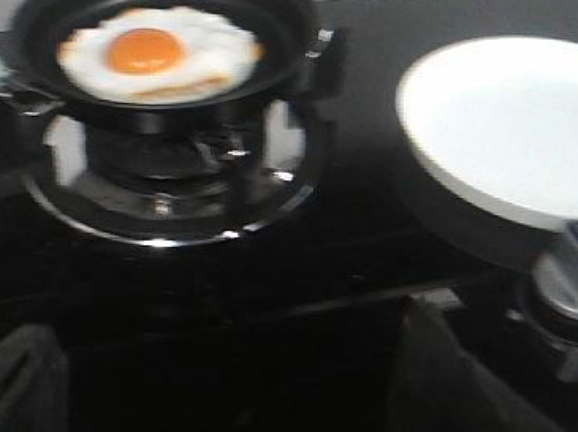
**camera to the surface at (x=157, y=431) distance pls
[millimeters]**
323 millimetres

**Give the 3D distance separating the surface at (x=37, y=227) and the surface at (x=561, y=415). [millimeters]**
271 millimetres

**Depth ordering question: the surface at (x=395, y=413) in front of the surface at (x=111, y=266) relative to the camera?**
Yes

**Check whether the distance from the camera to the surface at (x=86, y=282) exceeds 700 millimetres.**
No

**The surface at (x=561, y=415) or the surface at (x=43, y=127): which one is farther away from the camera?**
The surface at (x=43, y=127)

